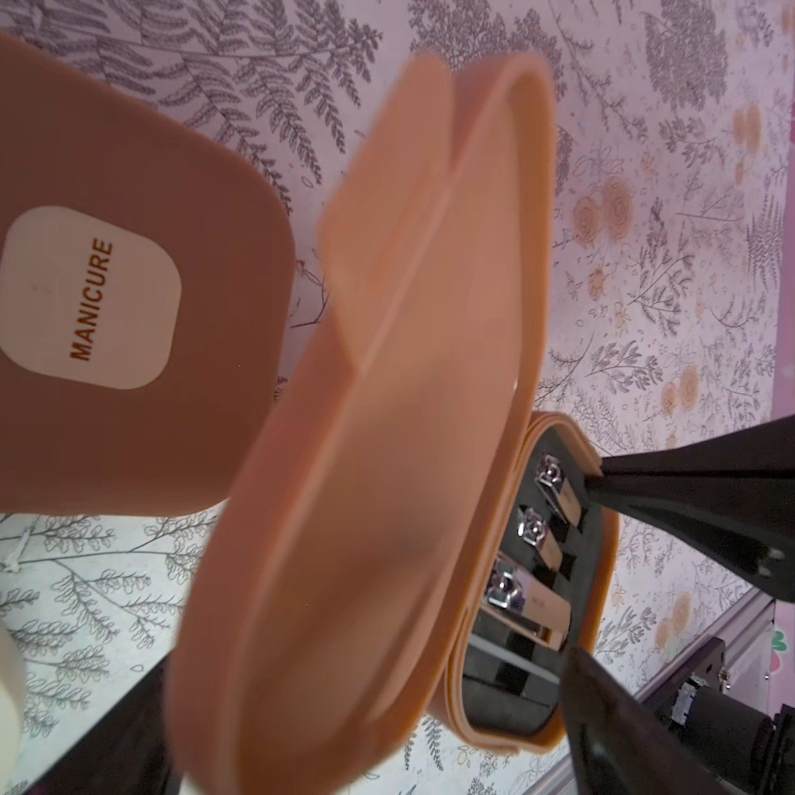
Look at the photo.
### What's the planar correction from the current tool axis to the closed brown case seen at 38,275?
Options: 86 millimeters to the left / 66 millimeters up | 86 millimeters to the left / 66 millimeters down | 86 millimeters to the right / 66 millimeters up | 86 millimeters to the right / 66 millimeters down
86 millimeters to the left / 66 millimeters up

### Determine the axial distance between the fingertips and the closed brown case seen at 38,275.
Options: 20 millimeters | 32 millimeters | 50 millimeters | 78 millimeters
50 millimeters

